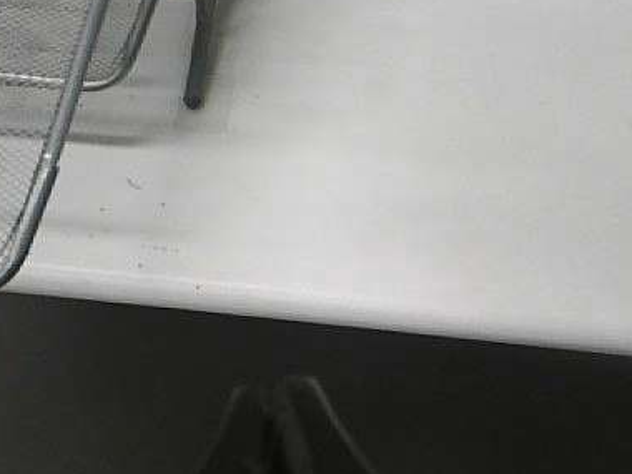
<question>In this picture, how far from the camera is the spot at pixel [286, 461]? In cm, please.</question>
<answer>9.0 centimeters</answer>
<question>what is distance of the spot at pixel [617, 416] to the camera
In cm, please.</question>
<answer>103.8 centimeters</answer>
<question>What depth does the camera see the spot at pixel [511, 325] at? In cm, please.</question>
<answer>39.9 centimeters</answer>
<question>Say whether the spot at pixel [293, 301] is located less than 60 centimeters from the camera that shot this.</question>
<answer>Yes</answer>
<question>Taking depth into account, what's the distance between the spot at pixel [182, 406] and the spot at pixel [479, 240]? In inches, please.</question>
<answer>30.6 inches</answer>
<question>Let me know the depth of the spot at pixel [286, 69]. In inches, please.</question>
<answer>18.7 inches</answer>
